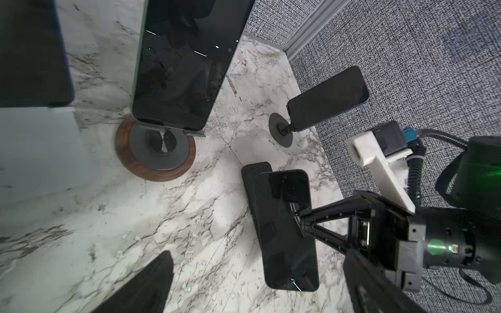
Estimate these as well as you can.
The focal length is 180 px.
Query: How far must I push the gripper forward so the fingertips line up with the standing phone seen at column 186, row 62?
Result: 10.8 centimeters.
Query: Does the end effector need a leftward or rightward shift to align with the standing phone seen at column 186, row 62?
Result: Left.
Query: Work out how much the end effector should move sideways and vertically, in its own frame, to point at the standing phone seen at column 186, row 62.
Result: 5.9 centimeters to the left, 9.1 centimeters up.
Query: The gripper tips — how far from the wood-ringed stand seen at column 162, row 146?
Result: 19.2 centimeters.
